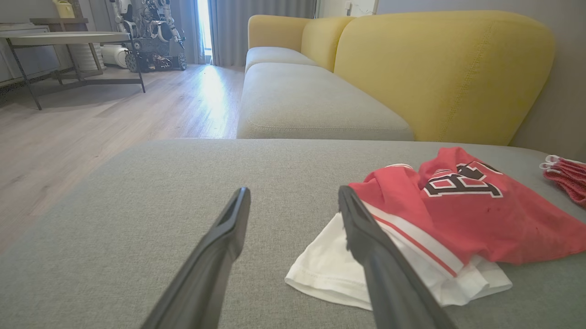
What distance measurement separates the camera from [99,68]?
2.437 metres

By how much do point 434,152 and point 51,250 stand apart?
1.983 feet

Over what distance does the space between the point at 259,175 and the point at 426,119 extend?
64.3 cm

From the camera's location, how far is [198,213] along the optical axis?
0.271 m

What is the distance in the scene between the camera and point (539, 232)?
0.209m

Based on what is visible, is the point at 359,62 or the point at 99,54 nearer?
the point at 359,62

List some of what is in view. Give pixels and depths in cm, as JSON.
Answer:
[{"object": "table", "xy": [68, 39], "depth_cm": 140.8}]

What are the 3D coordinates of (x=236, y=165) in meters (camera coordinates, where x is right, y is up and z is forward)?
(-0.093, 0.014, 0.367)

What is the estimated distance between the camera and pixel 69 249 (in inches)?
8.85

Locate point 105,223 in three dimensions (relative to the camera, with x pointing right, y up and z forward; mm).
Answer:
(-219, -58, 255)

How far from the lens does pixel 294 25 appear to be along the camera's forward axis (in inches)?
98.13

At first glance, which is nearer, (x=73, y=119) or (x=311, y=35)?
(x=73, y=119)

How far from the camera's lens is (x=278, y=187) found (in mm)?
319

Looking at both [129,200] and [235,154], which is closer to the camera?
[129,200]

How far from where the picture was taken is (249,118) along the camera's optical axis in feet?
2.222

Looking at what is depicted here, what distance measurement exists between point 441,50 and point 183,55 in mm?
3212

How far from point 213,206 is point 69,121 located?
170.9 centimetres

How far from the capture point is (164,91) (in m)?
2.026
